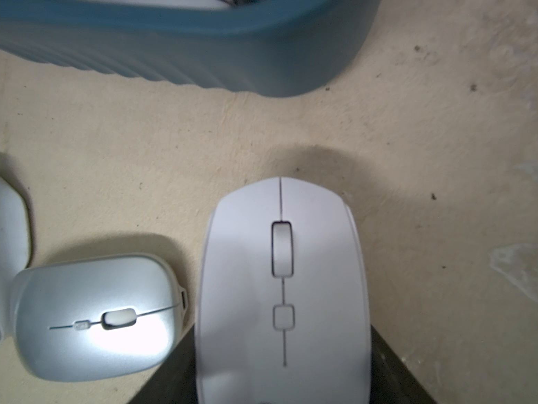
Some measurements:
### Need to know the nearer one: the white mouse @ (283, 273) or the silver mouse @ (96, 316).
Should be the white mouse.

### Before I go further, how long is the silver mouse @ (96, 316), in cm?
It comes to about 9.6cm.

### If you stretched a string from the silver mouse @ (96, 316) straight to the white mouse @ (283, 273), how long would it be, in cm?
Looks like 10.9cm.

